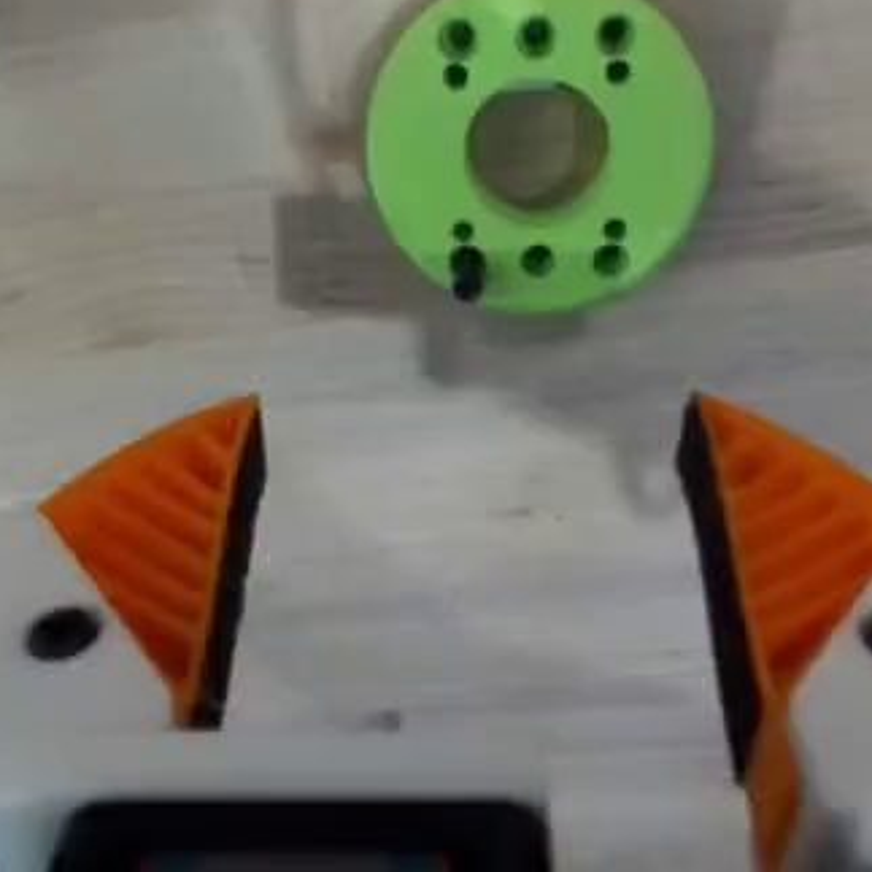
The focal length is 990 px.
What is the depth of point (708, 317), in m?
0.288
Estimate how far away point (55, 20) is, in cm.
26.9
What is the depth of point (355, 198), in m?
0.282
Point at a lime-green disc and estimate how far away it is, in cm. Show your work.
Location: (541, 22)
Edge pixels: (368, 139), (711, 139)
Size in pixels = 711 - 368 = 343 px
Physical size ≈ 8.7 cm
Distance = focal length · physical size / size in pixels = 990 · 8.7 / 343 = 25.1 cm
